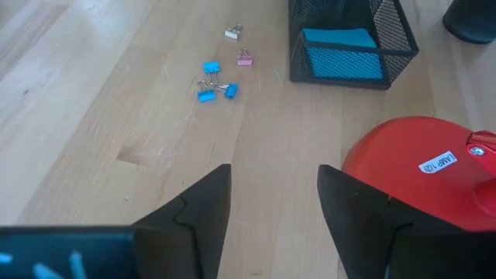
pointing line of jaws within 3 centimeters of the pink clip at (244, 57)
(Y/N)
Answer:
N
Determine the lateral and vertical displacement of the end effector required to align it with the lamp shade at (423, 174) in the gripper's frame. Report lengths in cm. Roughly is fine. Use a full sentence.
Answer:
To line the gripper up with the lamp shade at (423, 174) in its own frame, it should move 12 centimeters right and 4 centimeters down.
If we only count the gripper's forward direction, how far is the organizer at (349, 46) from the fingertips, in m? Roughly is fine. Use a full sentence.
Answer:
Along where the gripper points, the separation between its tips and the organizer at (349, 46) is 0.14 meters.
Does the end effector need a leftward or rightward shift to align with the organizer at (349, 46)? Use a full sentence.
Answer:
To line up with the organizer at (349, 46), the gripper must shift right.
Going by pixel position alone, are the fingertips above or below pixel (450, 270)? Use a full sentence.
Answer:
The fingertips appear above pixel (450, 270) in the picture.
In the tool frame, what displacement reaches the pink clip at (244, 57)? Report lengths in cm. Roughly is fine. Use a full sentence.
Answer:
The TCP reaches the pink clip at (244, 57) after a tool-frame translation of 1 centimeter left, 4 centimeters up and 19 centimeters forward.
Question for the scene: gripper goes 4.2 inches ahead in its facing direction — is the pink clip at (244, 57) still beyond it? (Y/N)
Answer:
Y
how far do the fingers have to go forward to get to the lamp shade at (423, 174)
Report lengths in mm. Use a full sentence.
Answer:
Moving straight along its axis, the tool tip reaches the level of the lamp shade at (423, 174) after 75 millimeters.
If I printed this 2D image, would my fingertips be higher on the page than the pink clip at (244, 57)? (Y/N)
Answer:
N.
